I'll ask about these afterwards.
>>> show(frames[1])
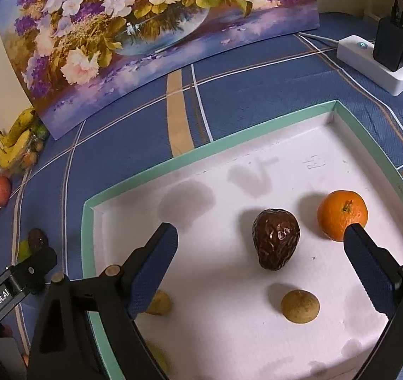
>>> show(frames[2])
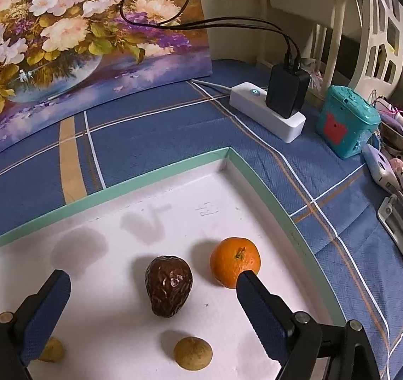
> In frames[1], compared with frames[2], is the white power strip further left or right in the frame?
right
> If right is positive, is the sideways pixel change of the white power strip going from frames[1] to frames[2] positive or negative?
negative
